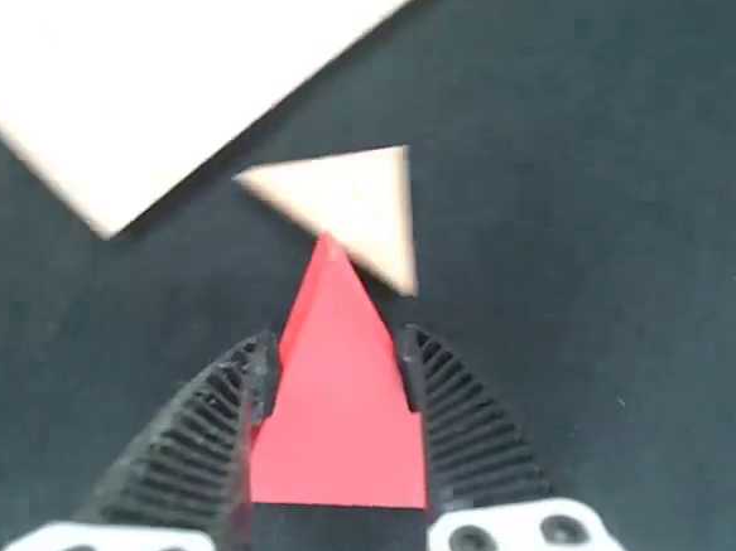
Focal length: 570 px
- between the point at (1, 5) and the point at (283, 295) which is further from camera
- the point at (283, 295)
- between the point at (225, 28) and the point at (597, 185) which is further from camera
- the point at (597, 185)
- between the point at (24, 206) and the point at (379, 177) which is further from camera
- the point at (379, 177)
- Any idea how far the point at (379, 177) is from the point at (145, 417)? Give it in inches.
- 3.2 inches
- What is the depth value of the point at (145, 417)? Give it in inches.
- 5.4 inches
